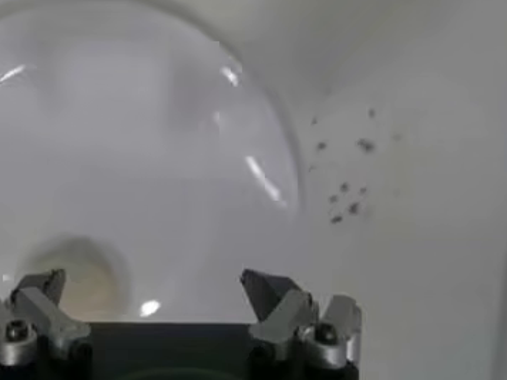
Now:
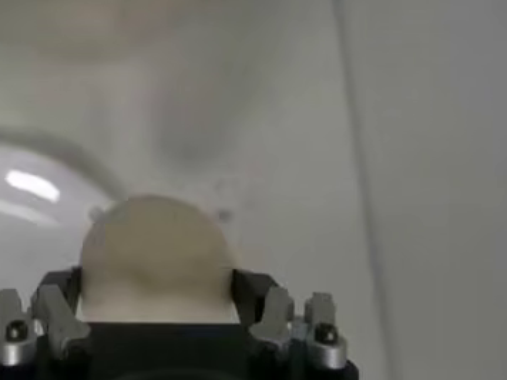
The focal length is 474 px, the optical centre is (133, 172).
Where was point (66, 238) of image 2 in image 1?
[204, 132]
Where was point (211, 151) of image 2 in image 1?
[369, 81]
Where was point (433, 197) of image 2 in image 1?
out of view
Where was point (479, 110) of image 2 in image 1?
out of view
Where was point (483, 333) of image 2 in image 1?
out of view
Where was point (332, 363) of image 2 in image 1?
on the gripper
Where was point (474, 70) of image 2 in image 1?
out of view
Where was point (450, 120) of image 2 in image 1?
out of view
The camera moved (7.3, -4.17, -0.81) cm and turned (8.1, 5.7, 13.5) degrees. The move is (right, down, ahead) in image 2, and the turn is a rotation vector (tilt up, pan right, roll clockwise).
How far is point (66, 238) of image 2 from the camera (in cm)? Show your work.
In image 1: (204, 132)
Lens distortion: small
With the camera's turn undone = (204, 132) rotated by (-8.1, -5.7, -13.5) degrees = (153, 189)
Disparity in x = 153 - 66 = 87 px
Pixels from centre = 153 - 133 = 20 px
Depth = (focal length * move right - pixels from centre * move ahead) / disparity = (474 * 7.3 - 20 * (-0.81)) / 87 = (3460.2 - (-16.2)) / 87 = 3476.4 / 87 = 40.0 cm
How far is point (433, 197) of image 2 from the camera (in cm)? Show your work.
In image 1: out of view, so can't triangulate
Depth ≈ 39.8 cm
